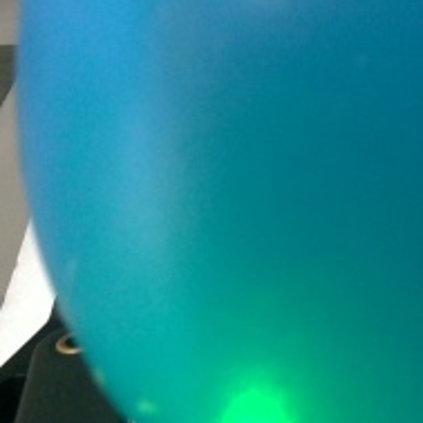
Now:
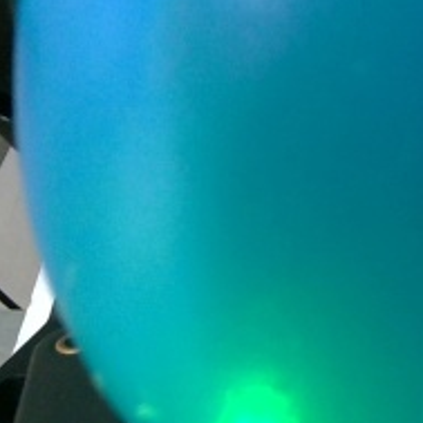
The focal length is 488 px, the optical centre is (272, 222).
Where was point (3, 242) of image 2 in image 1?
out of view
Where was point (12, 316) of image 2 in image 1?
out of view
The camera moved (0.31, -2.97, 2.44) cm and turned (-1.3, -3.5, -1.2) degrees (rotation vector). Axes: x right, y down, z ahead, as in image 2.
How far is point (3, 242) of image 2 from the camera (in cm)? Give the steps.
Match in image 1: out of view, so can't triangulate
Depth by eye ≈ 115.2 cm
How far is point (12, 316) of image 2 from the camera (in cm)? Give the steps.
Match in image 1: out of view, so can't triangulate
Depth by eye ≈ 43.4 cm
